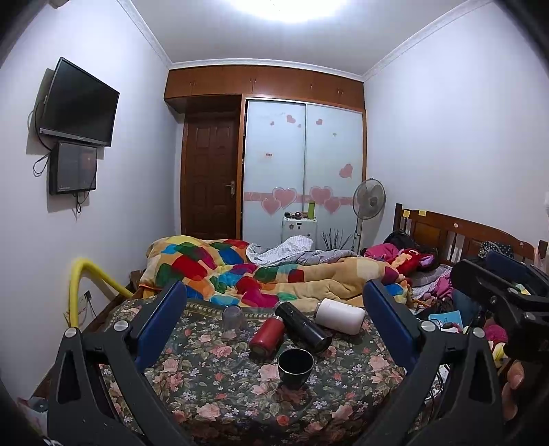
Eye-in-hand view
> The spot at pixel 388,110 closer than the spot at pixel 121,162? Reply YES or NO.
NO
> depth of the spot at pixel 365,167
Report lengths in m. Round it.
2.4 meters
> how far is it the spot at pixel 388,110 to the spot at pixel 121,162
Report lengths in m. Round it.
2.6 meters
